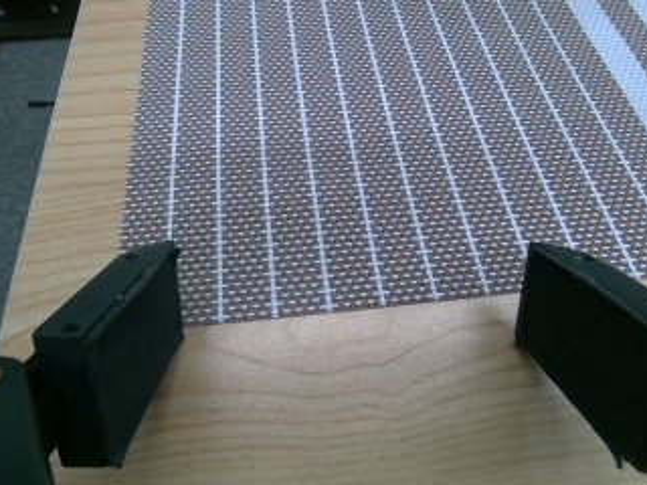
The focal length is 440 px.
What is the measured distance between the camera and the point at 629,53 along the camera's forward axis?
0.150 metres

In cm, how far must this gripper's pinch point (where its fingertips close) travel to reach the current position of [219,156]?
5.0

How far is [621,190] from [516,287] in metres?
0.046

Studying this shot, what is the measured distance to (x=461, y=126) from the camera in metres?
0.133

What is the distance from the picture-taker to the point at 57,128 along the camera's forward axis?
13.0 centimetres

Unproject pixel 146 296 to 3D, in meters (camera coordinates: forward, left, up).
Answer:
(0.075, 0.031, -0.009)

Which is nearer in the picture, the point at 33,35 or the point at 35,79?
the point at 35,79

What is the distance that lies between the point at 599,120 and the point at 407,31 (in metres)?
0.068

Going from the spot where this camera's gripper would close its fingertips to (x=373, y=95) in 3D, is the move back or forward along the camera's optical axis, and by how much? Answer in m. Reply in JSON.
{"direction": "forward", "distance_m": 0.024}

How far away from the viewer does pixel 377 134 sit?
13.1cm

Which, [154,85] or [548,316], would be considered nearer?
[548,316]

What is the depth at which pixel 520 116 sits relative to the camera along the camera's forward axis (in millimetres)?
135

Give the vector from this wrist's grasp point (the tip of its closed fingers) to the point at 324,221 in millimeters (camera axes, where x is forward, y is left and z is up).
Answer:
(3, 6, 13)

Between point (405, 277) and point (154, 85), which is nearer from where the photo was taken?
point (405, 277)

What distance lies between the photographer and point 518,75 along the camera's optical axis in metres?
0.144

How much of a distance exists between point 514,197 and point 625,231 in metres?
0.029

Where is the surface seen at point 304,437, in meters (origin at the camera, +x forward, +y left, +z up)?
(0.093, 0.004, -0.041)

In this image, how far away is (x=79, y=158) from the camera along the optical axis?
12.5 cm

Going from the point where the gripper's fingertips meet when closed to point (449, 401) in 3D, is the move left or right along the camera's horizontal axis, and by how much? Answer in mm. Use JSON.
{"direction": "right", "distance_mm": 21}

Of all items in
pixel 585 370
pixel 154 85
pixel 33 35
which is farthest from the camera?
pixel 33 35

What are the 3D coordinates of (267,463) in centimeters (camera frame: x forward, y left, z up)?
(9.0, 1.2, -4.6)

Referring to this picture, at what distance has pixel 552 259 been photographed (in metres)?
0.081

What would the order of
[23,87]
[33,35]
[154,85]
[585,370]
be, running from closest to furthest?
[585,370], [154,85], [23,87], [33,35]

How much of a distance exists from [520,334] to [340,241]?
48mm

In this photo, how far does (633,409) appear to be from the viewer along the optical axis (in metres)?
0.065

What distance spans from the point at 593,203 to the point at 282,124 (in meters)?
0.090
